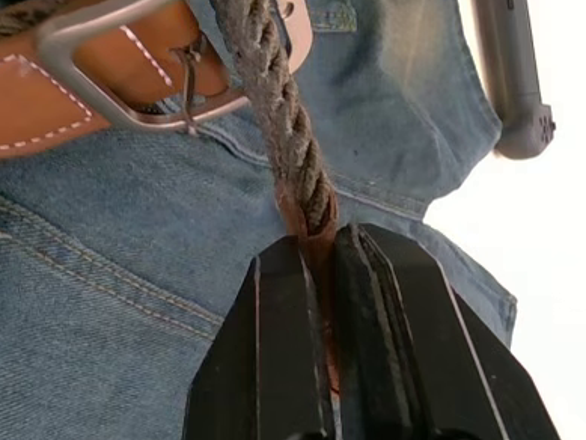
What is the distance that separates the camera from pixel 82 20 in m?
0.09

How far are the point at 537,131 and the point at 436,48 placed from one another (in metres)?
0.13

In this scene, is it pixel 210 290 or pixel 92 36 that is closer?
pixel 92 36

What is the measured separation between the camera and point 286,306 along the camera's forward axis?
0.229ft

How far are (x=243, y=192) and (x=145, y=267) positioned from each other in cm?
4.8

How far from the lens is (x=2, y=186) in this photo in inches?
5.88

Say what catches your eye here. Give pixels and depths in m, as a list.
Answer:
- silver buckle [175,30]: 0.098 m

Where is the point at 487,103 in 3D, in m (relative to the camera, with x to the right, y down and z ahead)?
(0.128, -0.077, 0.396)

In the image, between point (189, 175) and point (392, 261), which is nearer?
point (392, 261)

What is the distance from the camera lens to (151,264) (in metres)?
0.19

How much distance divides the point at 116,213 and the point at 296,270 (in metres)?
0.12

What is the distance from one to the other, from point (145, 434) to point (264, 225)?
8.5 centimetres

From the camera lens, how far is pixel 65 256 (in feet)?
0.54

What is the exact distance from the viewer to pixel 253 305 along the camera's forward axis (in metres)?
0.07

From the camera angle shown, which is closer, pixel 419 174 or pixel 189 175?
pixel 189 175

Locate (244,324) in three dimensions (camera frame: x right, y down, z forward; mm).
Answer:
(-6, 12, 68)

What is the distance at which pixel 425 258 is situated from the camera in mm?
77

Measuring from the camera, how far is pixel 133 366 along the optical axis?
184 millimetres
